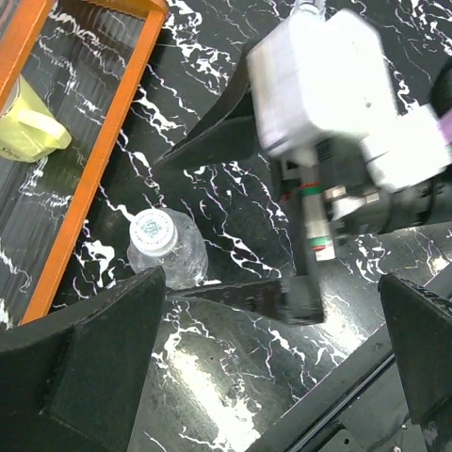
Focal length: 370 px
(1) I'd like to know the width of the white cap at (153, 231).
Solution: 3.5 cm
(2) Measure the white cap at (153, 231) to the yellow mug at (27, 134), straight line.
Solution: 23.0 cm
(3) How far off is the yellow mug from whoever took this picture?
Solution: 37.0 cm
